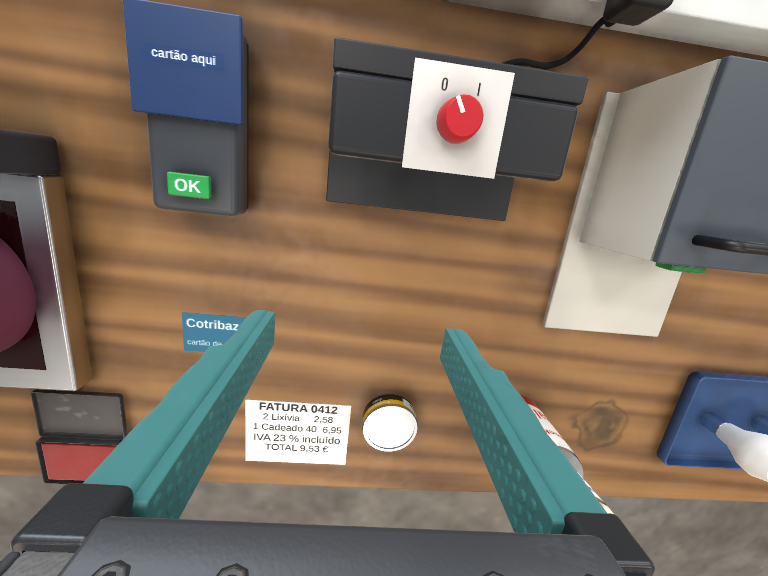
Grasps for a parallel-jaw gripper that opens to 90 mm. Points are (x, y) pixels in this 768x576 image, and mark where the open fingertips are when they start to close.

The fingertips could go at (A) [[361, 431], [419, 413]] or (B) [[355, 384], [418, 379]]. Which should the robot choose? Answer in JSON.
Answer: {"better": "A", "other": "misses"}

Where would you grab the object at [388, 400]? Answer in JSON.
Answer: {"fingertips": [[358, 421], [419, 413]]}

